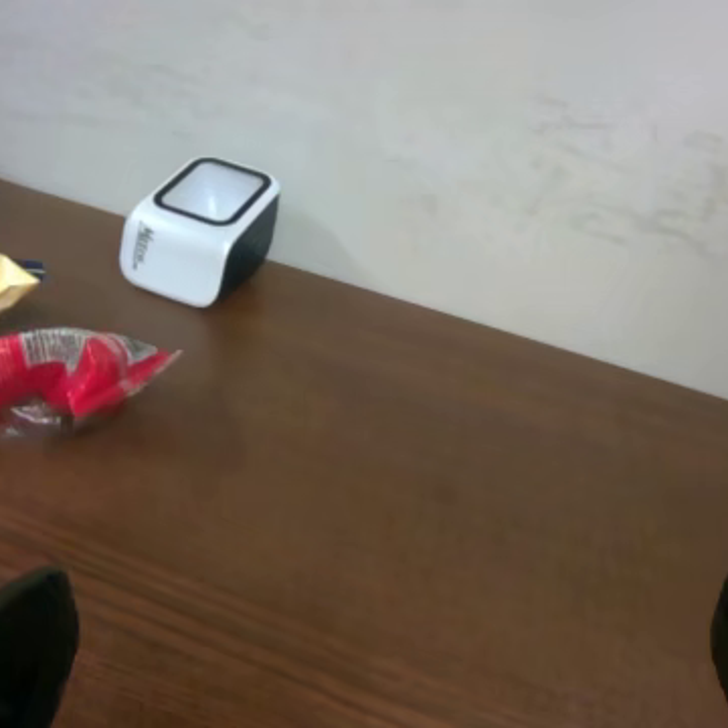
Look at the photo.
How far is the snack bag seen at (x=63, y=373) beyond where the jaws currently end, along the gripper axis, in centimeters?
23.5
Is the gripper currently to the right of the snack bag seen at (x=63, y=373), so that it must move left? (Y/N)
Y
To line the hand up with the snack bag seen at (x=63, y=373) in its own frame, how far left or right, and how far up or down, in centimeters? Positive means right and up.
-17.4, -7.6
